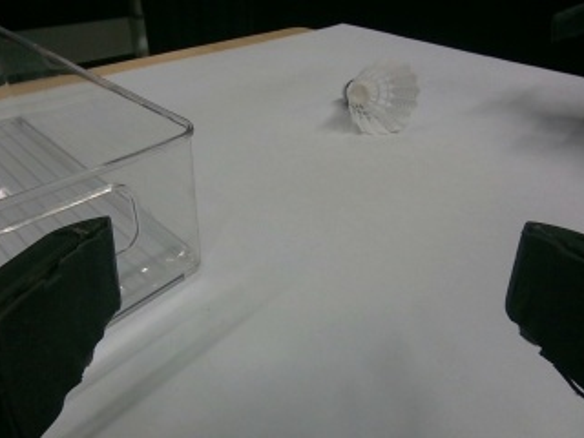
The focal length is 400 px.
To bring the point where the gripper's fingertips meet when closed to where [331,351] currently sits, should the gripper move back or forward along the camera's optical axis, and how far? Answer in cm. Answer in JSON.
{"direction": "forward", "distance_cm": 6.1}

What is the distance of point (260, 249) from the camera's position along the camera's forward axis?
223 mm

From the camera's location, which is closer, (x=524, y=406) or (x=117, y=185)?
(x=117, y=185)

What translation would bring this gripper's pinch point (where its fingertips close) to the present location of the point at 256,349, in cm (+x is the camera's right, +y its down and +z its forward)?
(-2.0, 4.9, 5.8)

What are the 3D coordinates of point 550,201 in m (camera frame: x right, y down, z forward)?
(0.182, -0.012, 0.286)

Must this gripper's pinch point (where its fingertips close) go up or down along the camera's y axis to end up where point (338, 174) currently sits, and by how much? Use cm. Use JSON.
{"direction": "up", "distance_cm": 4.1}

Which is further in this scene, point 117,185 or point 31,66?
point 31,66

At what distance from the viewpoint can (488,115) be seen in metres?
0.409

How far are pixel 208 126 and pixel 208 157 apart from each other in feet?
0.176

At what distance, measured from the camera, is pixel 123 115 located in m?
0.200

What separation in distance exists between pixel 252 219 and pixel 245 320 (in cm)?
7.6

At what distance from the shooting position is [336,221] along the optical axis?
24.9 cm

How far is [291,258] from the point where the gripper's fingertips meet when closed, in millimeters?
107

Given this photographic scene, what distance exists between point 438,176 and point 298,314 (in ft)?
0.577

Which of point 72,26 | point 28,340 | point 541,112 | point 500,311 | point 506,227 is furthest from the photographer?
point 72,26

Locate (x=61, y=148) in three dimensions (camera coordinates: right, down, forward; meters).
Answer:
(-0.174, -0.053, 0.290)

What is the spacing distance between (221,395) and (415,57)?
0.538 metres

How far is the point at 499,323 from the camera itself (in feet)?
0.639

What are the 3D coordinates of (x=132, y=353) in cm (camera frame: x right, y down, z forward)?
(-6.8, 5.7, 16.5)

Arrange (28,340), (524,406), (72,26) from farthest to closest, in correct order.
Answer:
(72,26)
(524,406)
(28,340)

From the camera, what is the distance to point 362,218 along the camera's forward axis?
9.97 inches

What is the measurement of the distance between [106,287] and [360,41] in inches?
24.11

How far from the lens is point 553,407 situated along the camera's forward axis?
16.2 cm

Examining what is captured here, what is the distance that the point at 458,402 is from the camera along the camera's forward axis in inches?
6.33

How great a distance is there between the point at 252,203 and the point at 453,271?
126 mm

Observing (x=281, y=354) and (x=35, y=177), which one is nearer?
(x=281, y=354)

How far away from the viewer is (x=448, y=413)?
15.7cm
